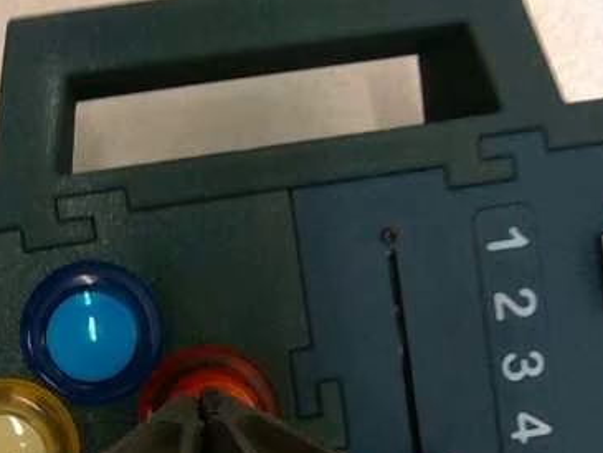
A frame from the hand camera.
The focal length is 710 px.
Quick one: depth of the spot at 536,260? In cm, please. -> ~18.2 cm.
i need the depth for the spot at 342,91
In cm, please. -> ~26.7 cm.
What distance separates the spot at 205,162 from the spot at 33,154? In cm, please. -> ~4.0 cm.
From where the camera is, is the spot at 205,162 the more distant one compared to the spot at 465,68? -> No.
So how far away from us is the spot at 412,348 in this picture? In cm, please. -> ~17.4 cm.
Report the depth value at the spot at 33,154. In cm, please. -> ~15.6 cm.
